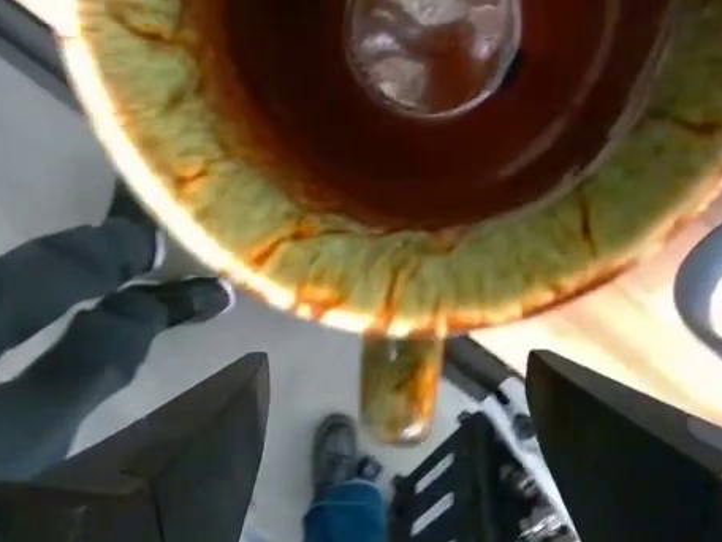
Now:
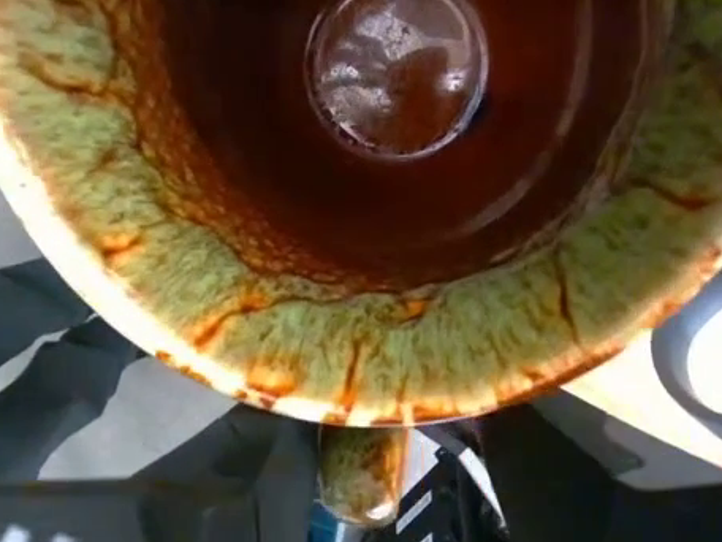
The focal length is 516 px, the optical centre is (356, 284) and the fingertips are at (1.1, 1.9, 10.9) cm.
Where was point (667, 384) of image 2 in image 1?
[690, 327]
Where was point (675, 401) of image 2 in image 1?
[697, 341]
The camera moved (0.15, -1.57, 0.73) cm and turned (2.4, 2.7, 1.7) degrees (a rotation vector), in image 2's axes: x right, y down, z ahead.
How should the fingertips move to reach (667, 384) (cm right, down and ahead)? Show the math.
Same point in image 1: (690, 327)
Lens distortion: small
Without the rotation = (690, 327) rotated by (-2.4, -2.7, -1.7) degrees = (659, 338)
Parallax in y = 338 - 384 = -46 px
Pixels from centre = 338 - 284 = 54 px
Depth = (focal length * move down - pixels from centre * move ahead) / parallax = (516 * (-1.57) - 54 * 0.73) / (-46) = (-810.12 - 39.42) / (-46) = -849.54 / (-46) = 18.5 cm
Right of the camera ≈ 11.3 cm
Down from the camera ≈ 3.6 cm
Offset = (right, down, depth) - fingertips = (11.3, 3.6, 18.5) - (1.1, 1.9, 10.9) = (10.2, 1.7, 7.6) cm
Between the fingers? no
